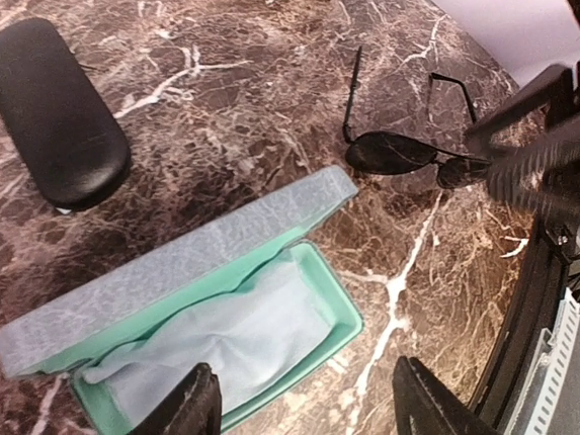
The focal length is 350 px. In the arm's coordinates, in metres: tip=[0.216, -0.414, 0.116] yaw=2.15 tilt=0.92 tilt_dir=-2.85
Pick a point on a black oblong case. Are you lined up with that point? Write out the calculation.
Black oblong case: at (69, 139)
Where the gripper would land if lowered straight down: (246, 365)
Gap right in the image ≈ -0.112 m
Gap up in the image ≈ 0.107 m
Image right, in the arm's axes = (cos(yaw), sin(yaw)) = (cos(2.15), sin(2.15)) = (-0.547, 0.837)
Image up, in the arm's axes = (-sin(yaw), cos(yaw)) = (-0.837, -0.547)
Move = gap right × image right + gap up × image up = -0.112 × (-0.547, 0.837) + 0.107 × (-0.837, -0.547) = (-0.028, -0.152) m
Goal = tip + move = (0.216, -0.414) + (-0.028, -0.152) = (0.188, -0.566) m
Length of the move = √((-0.028)² + (-0.152)²) = 0.155 m
Lined up (within 0.02 m)? 0.155 ≥ 0.02, so no
